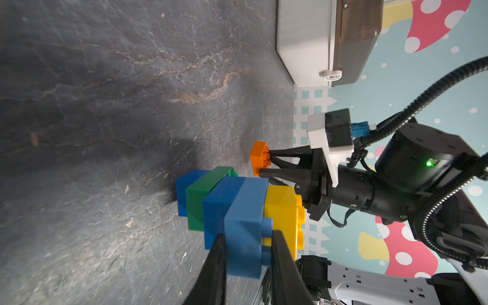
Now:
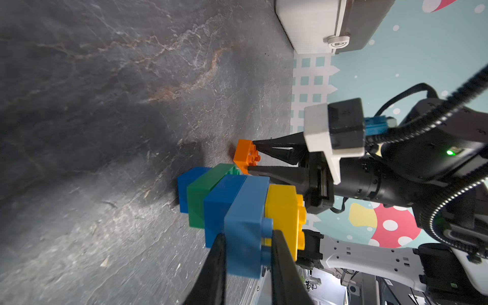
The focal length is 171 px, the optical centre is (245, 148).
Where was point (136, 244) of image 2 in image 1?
[153, 216]
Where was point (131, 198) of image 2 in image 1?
[155, 174]
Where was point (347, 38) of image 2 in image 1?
[339, 72]
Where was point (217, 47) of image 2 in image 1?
[228, 71]
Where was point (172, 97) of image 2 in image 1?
[192, 102]
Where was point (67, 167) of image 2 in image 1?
[117, 136]
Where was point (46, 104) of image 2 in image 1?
[113, 89]
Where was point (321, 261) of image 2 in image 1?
[329, 291]
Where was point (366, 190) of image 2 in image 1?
[362, 198]
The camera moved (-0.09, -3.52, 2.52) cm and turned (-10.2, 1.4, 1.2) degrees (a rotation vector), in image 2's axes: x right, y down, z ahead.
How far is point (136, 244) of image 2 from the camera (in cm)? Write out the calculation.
In image 1: (153, 216)
Lens distortion: small, but non-square pixels can throw off triangulation
Estimated depth ≈ 12.3 cm
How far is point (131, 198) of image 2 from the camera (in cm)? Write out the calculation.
In image 1: (155, 174)
Lens distortion: small
With the camera's turn undone = (155, 174) rotated by (10.2, -1.4, -1.2) degrees = (151, 145)
Shift in y = 145 − 198 = -53 px
Pixels from centre = 145 − 148 = -3 px
Depth = (focal length × move down − pixels from centre × move ahead) / shift = (171 × (-3.52) − (-3) × 2.52) / (-53) = (-601.92 − (-7.56)) / (-53) = -594.36 / (-53) = 11.2 cm
